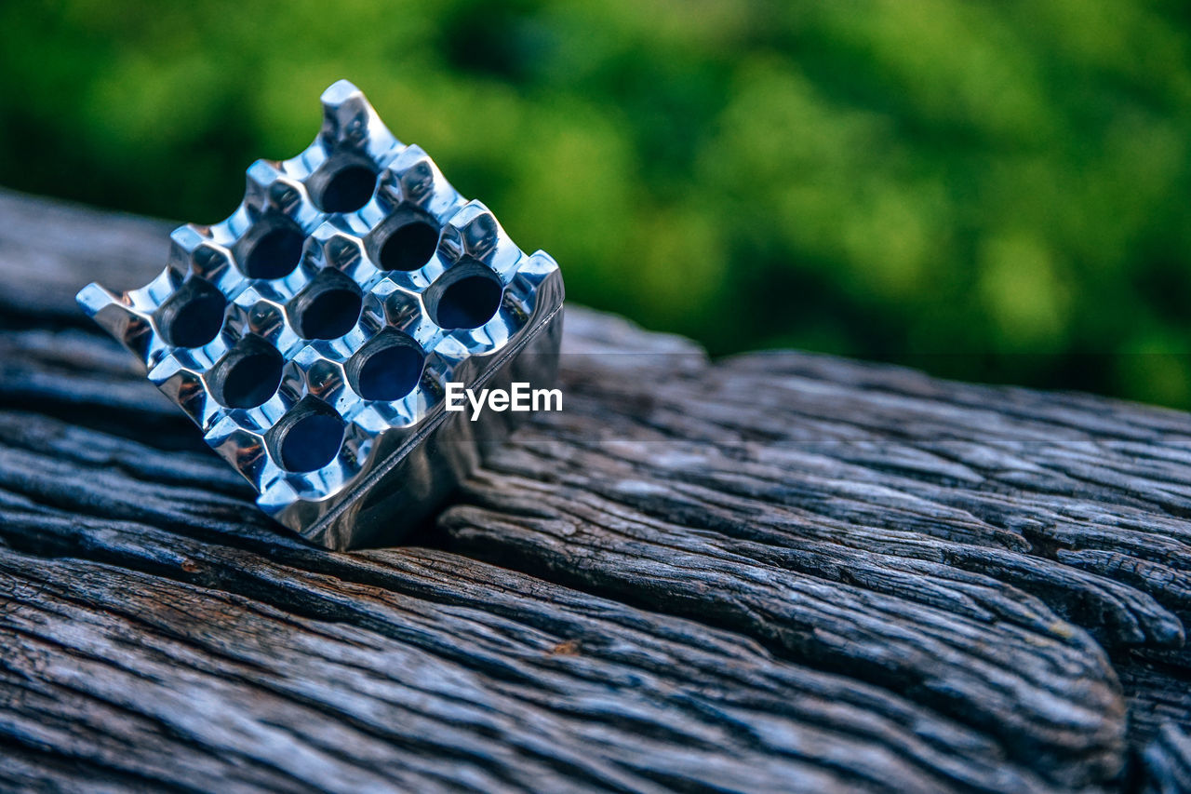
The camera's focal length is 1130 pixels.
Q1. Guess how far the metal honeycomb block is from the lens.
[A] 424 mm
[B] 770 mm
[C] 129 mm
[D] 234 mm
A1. [D] 234 mm

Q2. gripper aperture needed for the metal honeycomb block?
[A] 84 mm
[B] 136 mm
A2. [A] 84 mm

